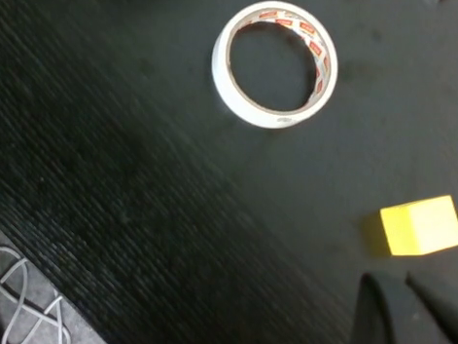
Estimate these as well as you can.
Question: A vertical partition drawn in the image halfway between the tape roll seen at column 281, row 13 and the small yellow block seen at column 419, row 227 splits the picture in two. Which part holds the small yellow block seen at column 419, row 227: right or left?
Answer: right

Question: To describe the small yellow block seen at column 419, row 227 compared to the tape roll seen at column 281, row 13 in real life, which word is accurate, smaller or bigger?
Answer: smaller

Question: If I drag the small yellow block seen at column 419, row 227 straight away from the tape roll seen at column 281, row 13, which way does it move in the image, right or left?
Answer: right

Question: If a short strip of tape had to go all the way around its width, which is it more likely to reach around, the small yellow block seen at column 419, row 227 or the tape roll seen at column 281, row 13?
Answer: the small yellow block

